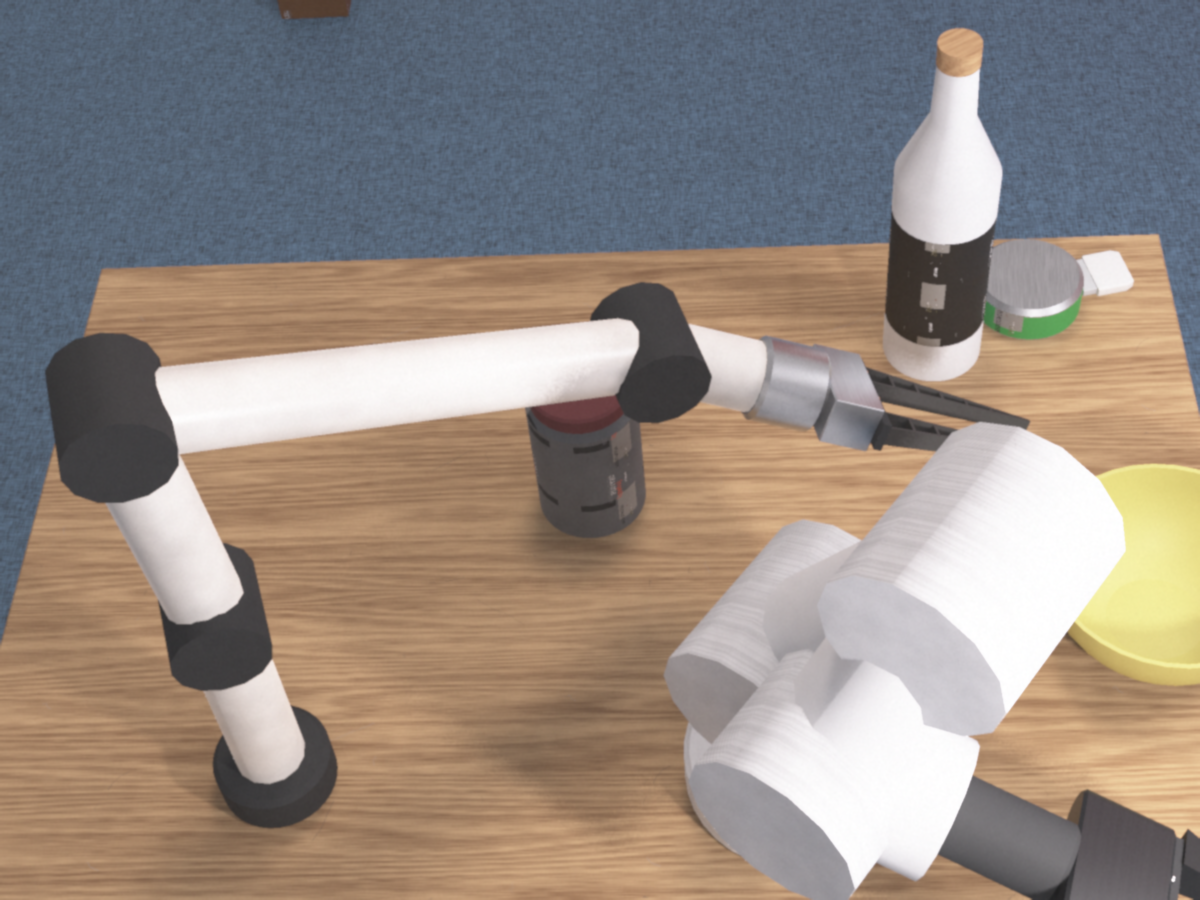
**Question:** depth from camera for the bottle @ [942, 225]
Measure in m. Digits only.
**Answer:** 1.33

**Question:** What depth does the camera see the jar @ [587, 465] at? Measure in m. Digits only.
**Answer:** 1.31

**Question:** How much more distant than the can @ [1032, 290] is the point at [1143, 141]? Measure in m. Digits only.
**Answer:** 1.06

